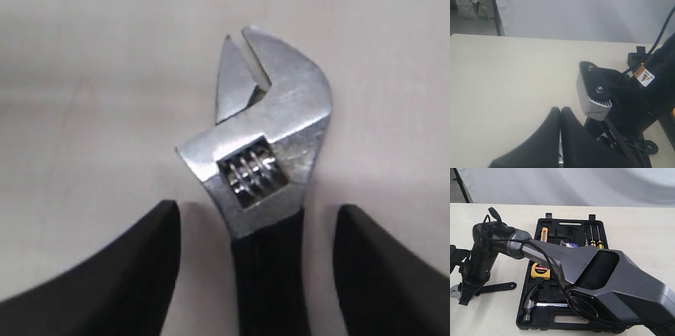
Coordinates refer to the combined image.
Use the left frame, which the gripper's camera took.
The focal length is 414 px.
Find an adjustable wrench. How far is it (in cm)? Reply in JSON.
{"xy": [265, 164], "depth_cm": 12.4}
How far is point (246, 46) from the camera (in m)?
0.134
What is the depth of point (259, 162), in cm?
12.4
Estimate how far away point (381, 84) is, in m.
0.129
